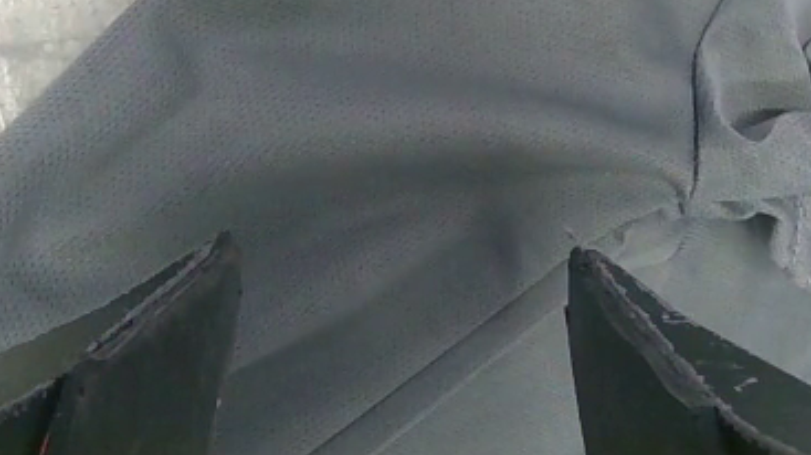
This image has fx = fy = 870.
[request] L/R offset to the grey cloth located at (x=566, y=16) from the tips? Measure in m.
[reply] right by 0.035 m
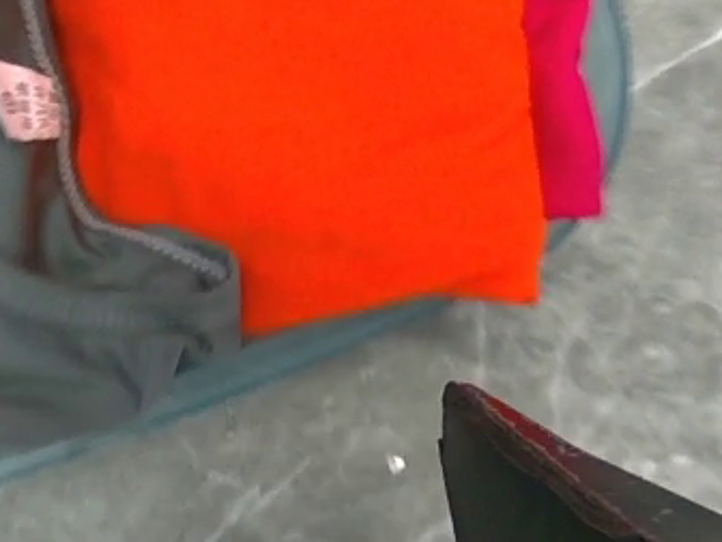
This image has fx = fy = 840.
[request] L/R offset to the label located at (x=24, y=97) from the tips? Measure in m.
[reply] left by 0.062 m
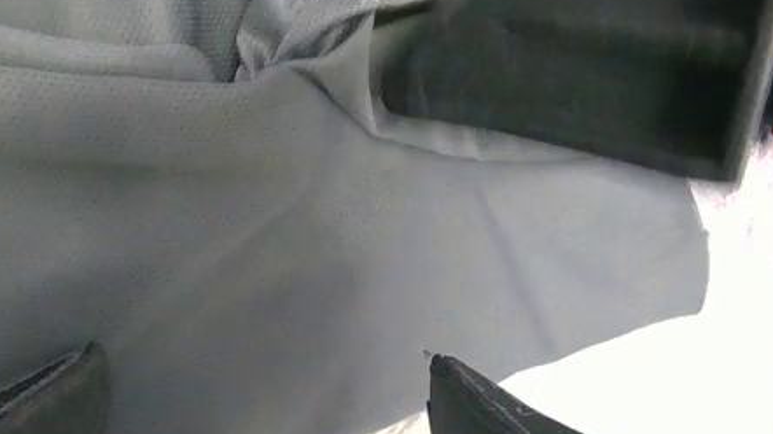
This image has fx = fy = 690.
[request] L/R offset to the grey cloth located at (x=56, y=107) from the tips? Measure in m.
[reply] left by 0.042 m
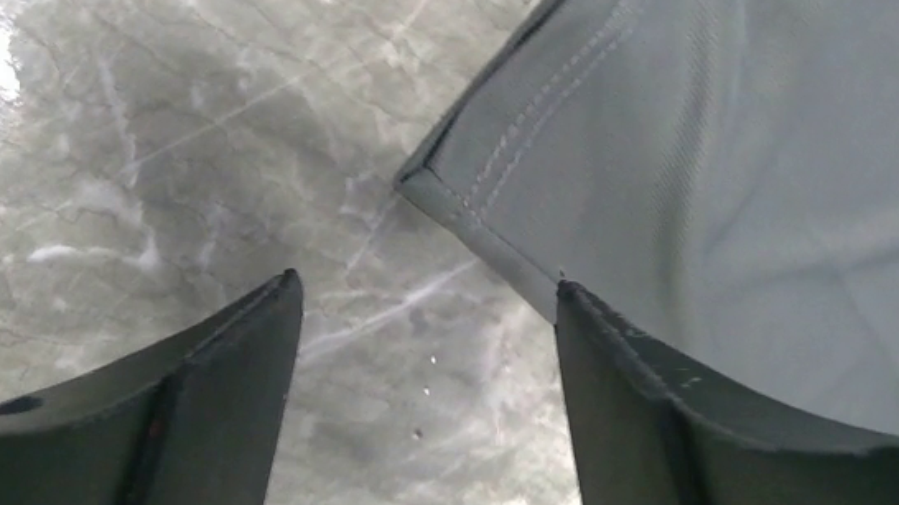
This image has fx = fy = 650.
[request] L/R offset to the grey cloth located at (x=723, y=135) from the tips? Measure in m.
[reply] right by 0.087 m
